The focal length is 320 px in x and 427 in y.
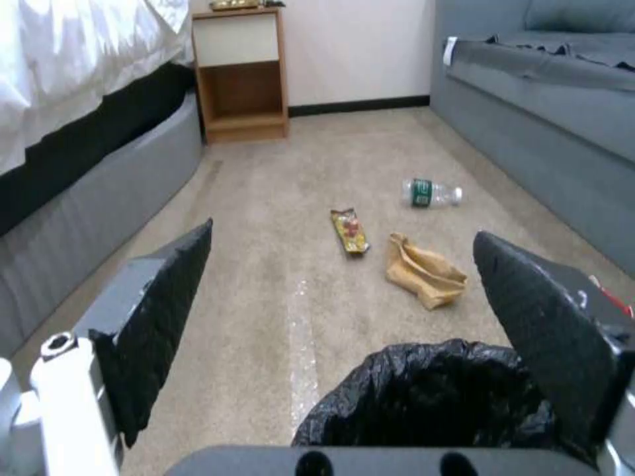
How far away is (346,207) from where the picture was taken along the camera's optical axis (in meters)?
1.019

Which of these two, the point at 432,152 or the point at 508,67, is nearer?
the point at 508,67

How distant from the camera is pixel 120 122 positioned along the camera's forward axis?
92.5 cm

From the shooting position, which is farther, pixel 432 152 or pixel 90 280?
pixel 432 152

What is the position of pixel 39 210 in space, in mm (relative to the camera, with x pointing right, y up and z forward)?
(-577, 38, 658)

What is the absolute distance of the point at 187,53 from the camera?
4.655ft

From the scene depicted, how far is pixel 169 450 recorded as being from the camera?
1.559ft

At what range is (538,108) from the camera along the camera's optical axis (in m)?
0.914

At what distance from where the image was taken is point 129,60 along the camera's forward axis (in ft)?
3.041

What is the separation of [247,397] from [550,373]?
51.8 centimetres

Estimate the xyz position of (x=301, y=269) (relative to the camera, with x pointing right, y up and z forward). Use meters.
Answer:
(-0.040, -0.063, 0.794)

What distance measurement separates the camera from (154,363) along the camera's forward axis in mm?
96

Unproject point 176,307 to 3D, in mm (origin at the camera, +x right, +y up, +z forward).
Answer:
(-48, -19, 109)

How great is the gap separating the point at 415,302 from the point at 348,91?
1.349 metres

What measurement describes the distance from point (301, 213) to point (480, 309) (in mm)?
543

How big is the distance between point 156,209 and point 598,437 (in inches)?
44.45

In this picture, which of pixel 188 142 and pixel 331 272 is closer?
pixel 331 272

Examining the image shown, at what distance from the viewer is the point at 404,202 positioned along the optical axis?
1019mm

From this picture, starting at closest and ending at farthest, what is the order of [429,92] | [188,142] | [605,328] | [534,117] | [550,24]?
[605,328] → [534,117] → [188,142] → [550,24] → [429,92]

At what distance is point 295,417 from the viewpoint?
512mm

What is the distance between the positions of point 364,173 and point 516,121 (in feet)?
1.663

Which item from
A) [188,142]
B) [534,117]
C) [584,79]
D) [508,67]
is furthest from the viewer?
[188,142]

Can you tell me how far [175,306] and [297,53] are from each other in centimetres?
181.3
